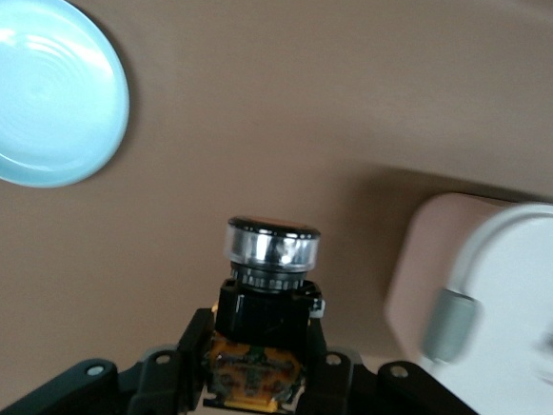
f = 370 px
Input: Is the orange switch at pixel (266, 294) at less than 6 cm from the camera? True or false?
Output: false
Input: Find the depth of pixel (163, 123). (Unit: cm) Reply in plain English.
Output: Depth: 38.5 cm.
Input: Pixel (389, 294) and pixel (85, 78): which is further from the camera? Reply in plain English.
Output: That's pixel (389, 294).
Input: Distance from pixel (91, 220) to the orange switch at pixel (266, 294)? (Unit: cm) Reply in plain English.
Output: Approximately 34.3 cm.
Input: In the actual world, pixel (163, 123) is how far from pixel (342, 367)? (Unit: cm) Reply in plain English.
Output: Somewhere around 33.5 cm.
